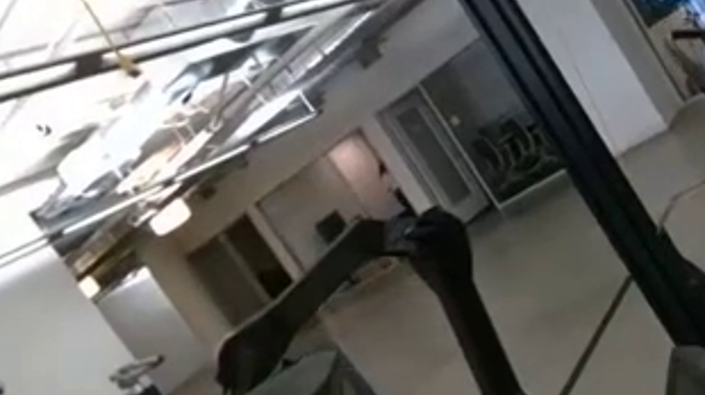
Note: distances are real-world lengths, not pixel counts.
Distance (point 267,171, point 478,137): 1.58 m.
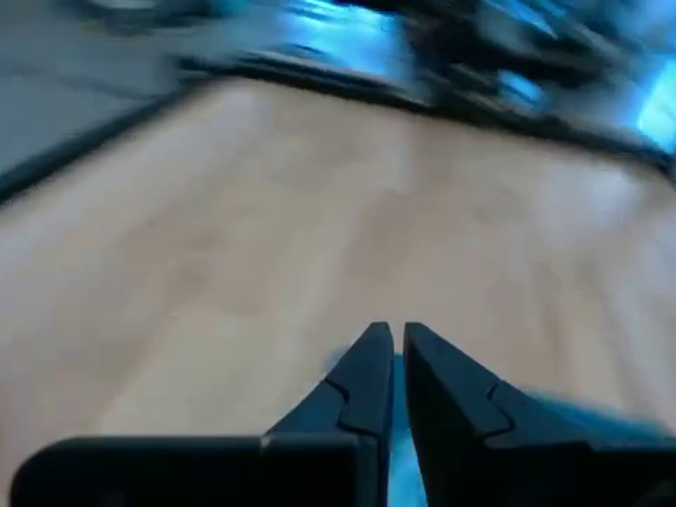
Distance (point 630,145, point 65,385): 0.85 m.
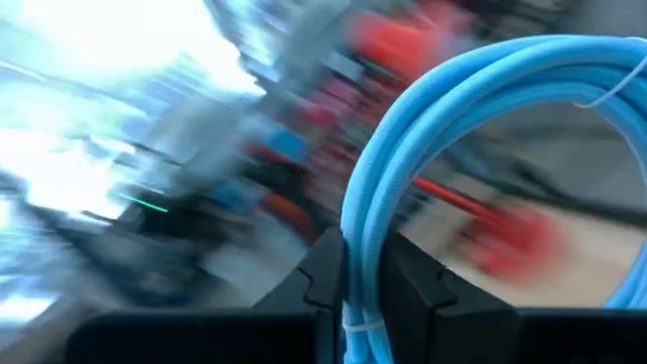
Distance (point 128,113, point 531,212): 3.66 m.
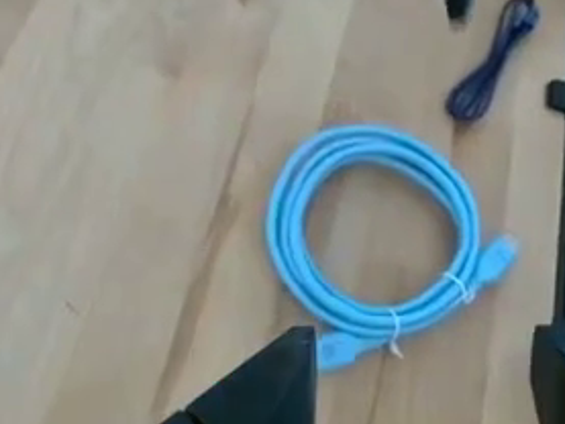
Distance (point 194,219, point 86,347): 0.09 m.
